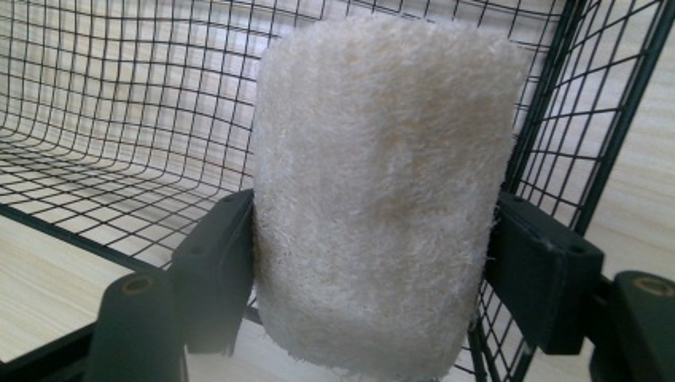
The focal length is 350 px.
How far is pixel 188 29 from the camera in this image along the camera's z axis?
0.199m

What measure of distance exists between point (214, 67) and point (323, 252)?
0.541 feet

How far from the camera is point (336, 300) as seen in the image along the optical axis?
2.90 inches

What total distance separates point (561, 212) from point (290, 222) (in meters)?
0.141

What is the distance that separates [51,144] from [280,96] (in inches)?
10.21

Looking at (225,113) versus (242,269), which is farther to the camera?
(225,113)

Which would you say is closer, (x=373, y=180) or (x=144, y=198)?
(x=373, y=180)

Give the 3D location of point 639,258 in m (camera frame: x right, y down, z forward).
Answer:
(0.133, 0.030, 0.151)

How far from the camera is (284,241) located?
0.075m

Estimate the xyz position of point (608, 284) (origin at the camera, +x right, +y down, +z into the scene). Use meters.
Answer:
(0.053, 0.018, 0.067)

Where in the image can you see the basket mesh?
[120, 120]

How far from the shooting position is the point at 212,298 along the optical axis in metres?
0.068

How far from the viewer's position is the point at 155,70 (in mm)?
209

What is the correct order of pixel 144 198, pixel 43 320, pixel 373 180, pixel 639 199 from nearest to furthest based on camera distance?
pixel 373 180
pixel 639 199
pixel 144 198
pixel 43 320

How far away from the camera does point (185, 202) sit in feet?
0.699

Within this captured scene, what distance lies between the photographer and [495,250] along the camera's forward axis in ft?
0.295

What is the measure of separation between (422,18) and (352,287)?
0.458 ft

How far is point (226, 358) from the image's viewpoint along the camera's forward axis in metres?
0.222
